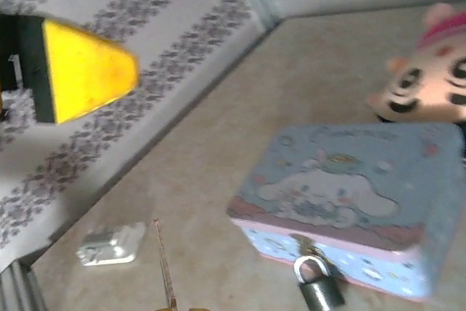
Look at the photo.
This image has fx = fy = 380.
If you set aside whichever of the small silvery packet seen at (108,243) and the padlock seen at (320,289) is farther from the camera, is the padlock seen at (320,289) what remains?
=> Yes
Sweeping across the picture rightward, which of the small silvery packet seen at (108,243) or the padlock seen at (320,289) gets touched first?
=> The small silvery packet
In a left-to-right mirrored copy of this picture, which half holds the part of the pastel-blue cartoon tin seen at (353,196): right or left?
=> Left
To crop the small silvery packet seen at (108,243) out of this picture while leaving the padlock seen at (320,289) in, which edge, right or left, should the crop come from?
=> Left
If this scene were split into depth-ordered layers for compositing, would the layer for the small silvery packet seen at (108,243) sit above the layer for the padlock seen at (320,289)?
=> No
